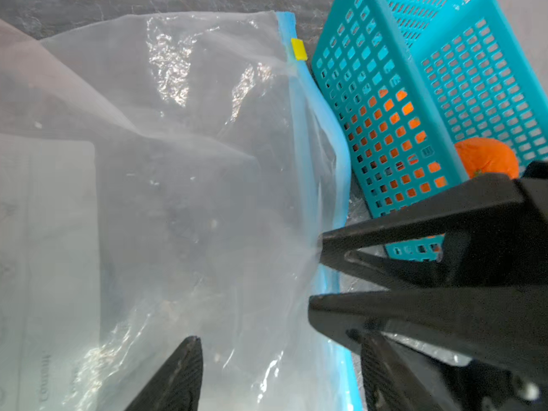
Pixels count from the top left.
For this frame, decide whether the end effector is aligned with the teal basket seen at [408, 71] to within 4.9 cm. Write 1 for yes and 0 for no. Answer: 0
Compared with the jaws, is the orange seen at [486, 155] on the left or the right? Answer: right
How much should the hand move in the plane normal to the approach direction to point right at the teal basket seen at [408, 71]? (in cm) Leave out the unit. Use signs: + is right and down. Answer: 8.1, -7.2
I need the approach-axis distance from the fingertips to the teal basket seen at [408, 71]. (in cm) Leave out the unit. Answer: 13.5
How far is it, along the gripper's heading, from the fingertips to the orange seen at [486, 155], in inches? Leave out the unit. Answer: 8.2
